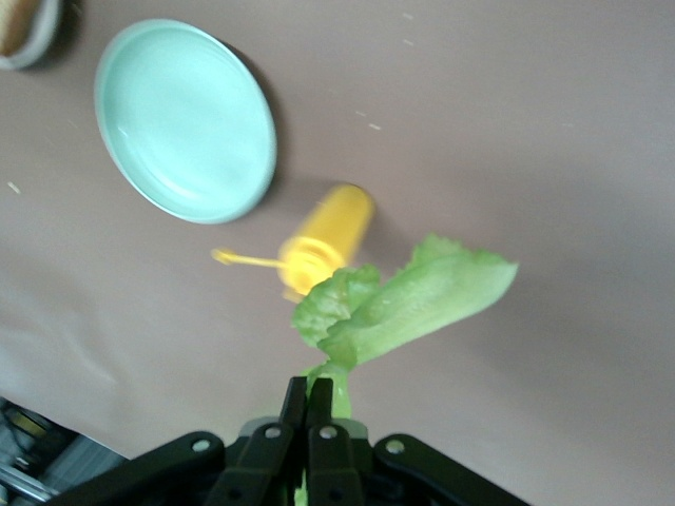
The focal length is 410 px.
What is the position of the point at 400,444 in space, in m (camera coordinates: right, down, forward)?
(0.016, 0.051, 0.109)

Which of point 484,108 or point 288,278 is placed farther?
point 484,108

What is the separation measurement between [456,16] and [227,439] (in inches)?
26.88

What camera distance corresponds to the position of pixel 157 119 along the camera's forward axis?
0.438 meters

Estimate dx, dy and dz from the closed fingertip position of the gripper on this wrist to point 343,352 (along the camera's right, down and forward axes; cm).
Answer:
(1.2, -2.0, 0.3)

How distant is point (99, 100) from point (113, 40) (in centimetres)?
6.3

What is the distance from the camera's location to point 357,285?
9.81 inches

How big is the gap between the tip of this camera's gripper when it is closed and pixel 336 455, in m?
0.059

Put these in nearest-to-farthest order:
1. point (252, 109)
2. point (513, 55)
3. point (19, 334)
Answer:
1. point (513, 55)
2. point (252, 109)
3. point (19, 334)

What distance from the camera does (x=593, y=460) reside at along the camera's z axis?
50.3 centimetres

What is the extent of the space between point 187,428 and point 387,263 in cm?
50.1

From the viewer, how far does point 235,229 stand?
48.5cm

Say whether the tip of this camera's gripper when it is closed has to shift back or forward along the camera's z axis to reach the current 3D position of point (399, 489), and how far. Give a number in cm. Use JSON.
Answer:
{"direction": "back", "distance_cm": 6.0}

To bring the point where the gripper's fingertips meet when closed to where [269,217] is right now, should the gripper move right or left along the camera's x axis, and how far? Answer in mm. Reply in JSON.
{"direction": "left", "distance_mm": 70}

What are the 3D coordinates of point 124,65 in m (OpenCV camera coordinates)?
(-0.218, -0.191, 0.409)

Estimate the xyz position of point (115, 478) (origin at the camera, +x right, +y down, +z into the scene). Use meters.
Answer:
(-0.054, 0.054, 0.097)

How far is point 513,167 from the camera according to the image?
37.3 centimetres

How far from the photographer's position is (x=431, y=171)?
393 millimetres

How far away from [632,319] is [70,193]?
67.4 centimetres

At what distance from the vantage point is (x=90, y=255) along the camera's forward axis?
56.9cm

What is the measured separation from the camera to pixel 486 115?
35.9 centimetres

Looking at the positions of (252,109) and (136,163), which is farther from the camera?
(136,163)

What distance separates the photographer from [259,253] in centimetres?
49.3

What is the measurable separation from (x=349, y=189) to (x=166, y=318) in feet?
1.159

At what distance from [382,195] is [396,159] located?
40 mm

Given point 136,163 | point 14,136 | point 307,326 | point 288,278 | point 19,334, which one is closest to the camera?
point 307,326
